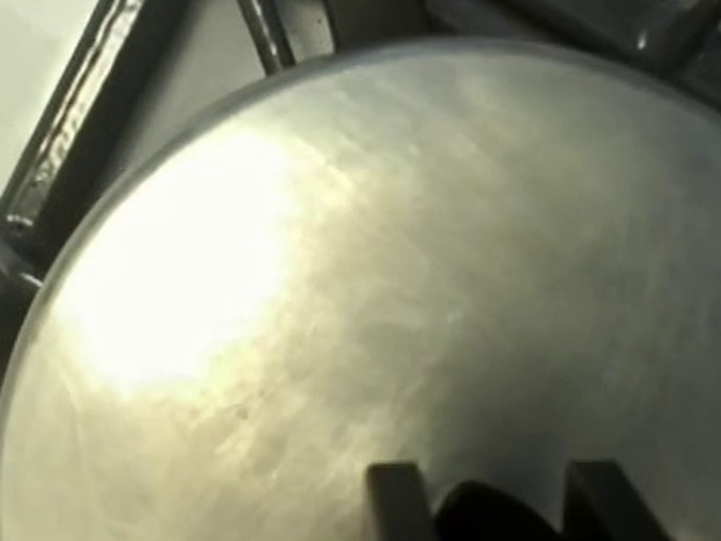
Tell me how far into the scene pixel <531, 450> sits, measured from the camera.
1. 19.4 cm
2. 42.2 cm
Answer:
1
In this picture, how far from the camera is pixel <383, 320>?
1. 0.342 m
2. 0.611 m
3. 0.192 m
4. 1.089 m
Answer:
3
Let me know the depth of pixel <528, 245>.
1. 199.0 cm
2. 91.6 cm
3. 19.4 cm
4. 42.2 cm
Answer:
3
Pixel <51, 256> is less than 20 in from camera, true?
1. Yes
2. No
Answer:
1
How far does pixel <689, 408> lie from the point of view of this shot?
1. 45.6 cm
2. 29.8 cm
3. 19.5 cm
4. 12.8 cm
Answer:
3
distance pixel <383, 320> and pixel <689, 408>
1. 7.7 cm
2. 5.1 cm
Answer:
2
